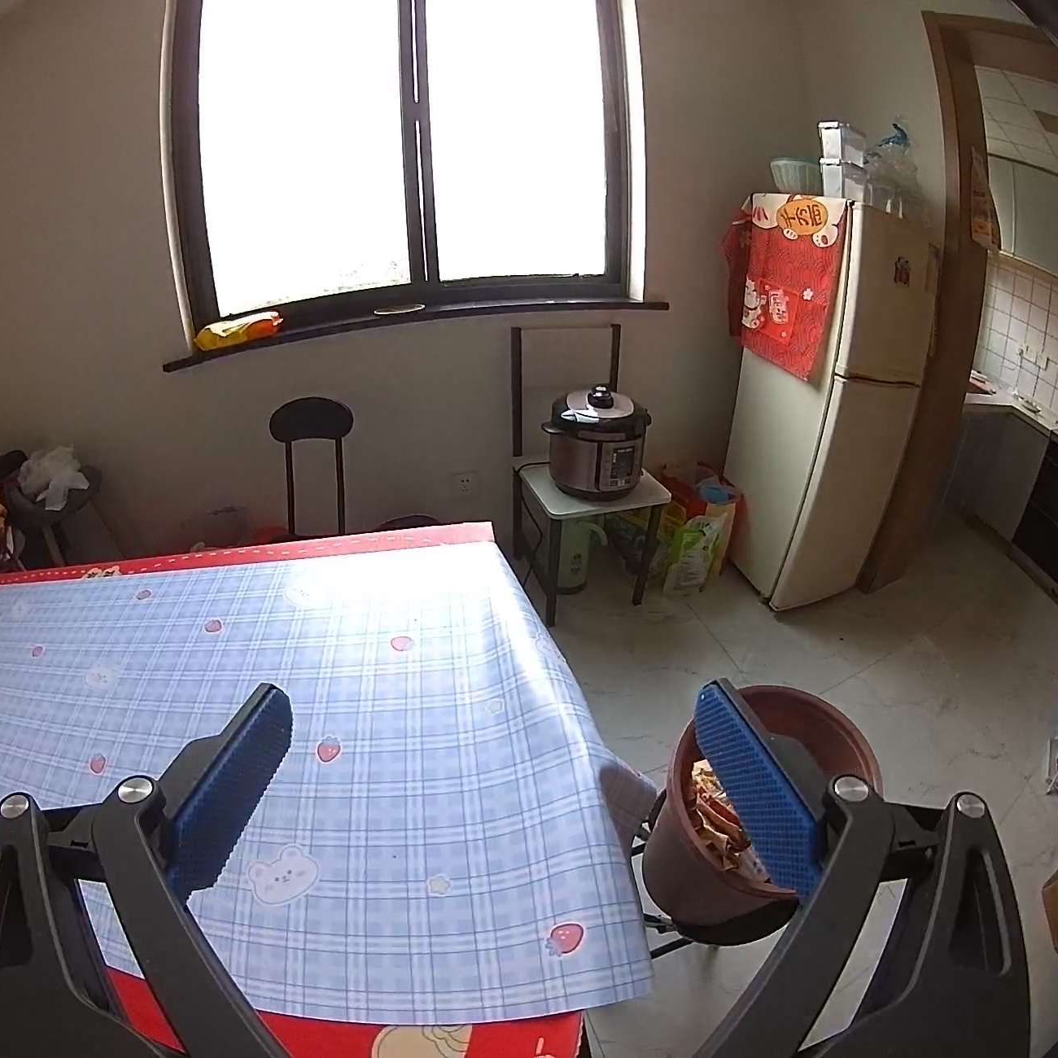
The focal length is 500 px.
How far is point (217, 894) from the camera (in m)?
0.311
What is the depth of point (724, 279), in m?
1.437
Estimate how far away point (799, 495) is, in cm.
134.7
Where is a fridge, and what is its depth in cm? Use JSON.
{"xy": [842, 399], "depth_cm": 109.8}
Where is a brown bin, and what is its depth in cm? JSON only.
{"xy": [845, 745], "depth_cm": 44.1}
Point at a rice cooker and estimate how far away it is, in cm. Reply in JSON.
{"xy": [598, 443], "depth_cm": 127.0}
